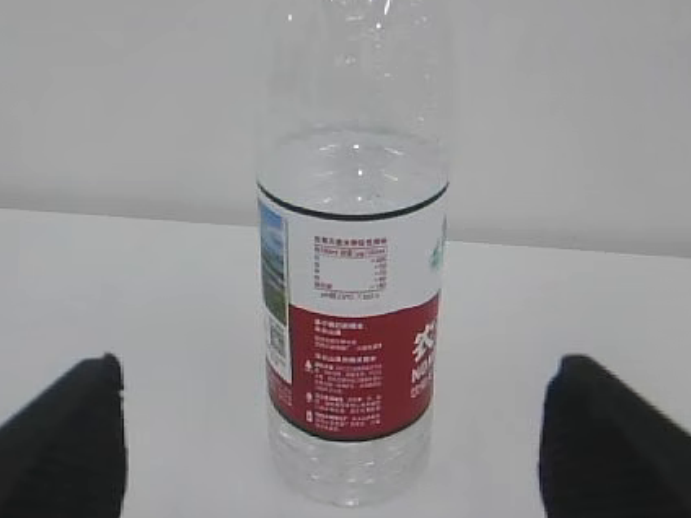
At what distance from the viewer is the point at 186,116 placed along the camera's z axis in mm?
452

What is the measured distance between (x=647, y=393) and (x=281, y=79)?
8.56 inches

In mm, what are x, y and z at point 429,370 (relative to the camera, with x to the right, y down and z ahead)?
(29, 39, 281)

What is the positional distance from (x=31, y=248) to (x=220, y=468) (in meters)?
0.203

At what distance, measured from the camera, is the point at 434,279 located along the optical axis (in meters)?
0.258

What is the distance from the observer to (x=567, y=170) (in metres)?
0.441

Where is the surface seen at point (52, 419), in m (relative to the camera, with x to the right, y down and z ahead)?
(-0.034, 0.019, 0.094)

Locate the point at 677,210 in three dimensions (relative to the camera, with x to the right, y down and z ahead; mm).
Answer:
(183, -27, 446)

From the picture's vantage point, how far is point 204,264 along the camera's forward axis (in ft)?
1.415

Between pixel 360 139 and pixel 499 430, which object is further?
pixel 499 430

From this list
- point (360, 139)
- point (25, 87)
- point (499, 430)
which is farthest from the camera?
point (25, 87)

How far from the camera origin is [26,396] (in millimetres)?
344

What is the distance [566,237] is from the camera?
0.462 metres

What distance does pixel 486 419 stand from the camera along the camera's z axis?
33.4 centimetres

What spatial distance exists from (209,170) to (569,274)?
8.36 inches

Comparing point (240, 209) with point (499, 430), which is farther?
point (240, 209)

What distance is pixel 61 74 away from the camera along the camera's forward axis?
1.471 feet

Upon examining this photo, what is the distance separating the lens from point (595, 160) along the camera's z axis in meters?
0.436

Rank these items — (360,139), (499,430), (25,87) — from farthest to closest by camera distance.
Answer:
(25,87), (499,430), (360,139)

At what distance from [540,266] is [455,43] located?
127mm

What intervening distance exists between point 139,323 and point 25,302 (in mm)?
64

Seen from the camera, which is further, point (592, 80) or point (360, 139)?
point (592, 80)

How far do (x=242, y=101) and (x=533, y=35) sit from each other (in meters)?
0.160
